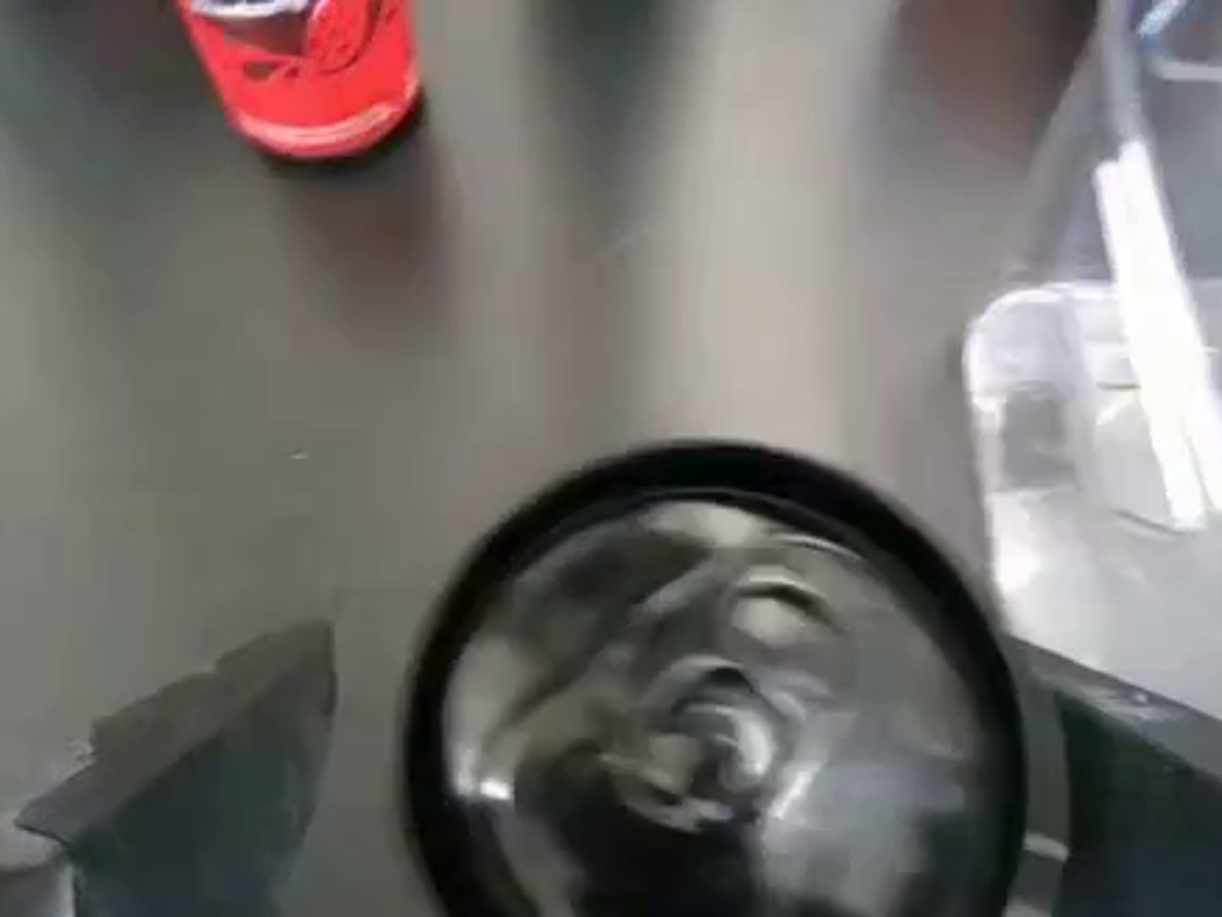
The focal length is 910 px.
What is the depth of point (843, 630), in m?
0.089
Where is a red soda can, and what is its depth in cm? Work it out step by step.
Position in the image: (308, 60)
Opposite edges: (213, 79), (418, 79)
Size in the image = 418 - 213 = 205 px
True size ≈ 6.3 cm
Distance = focal length × true size / size in the image = 910 × 6.3 / 205 = 28.0 cm
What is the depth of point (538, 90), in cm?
31.2
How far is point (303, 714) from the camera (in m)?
0.095
